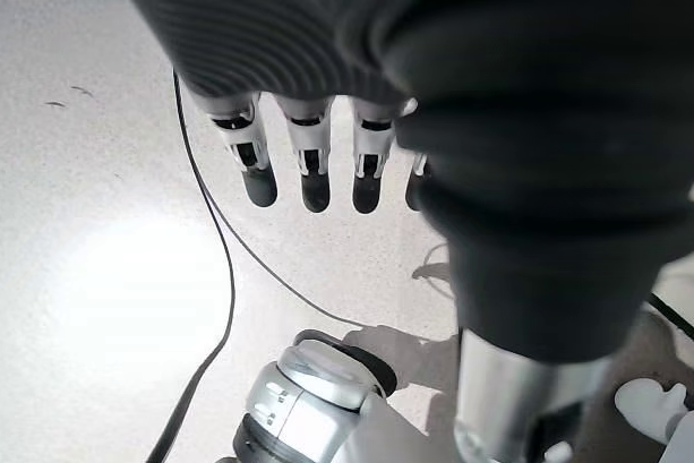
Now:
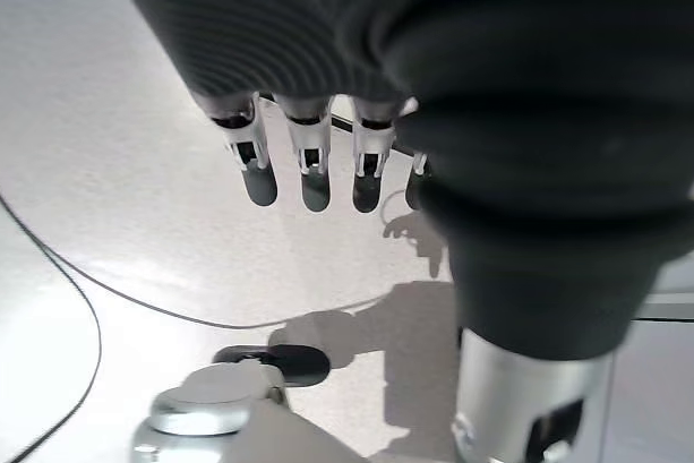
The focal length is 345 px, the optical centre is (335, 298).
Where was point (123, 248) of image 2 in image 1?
[261, 212]
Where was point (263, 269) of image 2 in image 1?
[366, 273]
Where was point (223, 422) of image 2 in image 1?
[339, 396]
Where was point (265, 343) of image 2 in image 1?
[343, 340]
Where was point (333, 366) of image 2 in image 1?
[397, 387]
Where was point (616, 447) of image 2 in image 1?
out of view
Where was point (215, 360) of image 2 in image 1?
[297, 337]
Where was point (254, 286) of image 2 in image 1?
[353, 285]
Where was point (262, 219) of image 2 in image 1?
[383, 228]
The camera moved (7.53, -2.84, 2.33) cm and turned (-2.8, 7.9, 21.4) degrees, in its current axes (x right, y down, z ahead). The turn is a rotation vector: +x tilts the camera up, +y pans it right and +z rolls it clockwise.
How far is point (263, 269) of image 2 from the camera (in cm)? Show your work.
Same point in image 1: (366, 273)
Lens distortion: small
Corrected for the turn = (366, 273) rotated by (2.8, -7.9, -21.4) degrees = (305, 256)
Disparity in x = 305 − 263 = 42 px
Pixels from centre = 305 − 335 = -30 px
Depth = (focal length × move right − pixels from centre × move ahead) / disparity = (345 × 7.53 − (-30) × 2.33) / 42 = (2597.85 − (-69.9)) / 42 = 2667.75 / 42 = 63.5 cm
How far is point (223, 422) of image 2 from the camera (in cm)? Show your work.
Same point in image 1: (339, 396)
Lens distortion: small
Corrected for the turn = (339, 396) rotated by (2.8, -7.9, -21.4) degrees = (325, 379)
Disparity in x = 325 − 223 = 102 px
Pixels from centre = 325 − 335 = -10 px
Depth = (focal length × move right − pixels from centre × move ahead) / disparity = (345 × 7.53 − (-10) × 2.33) / 102 = (2597.85 − (-23.3)) / 102 = 2621.15 / 102 = 25.7 cm
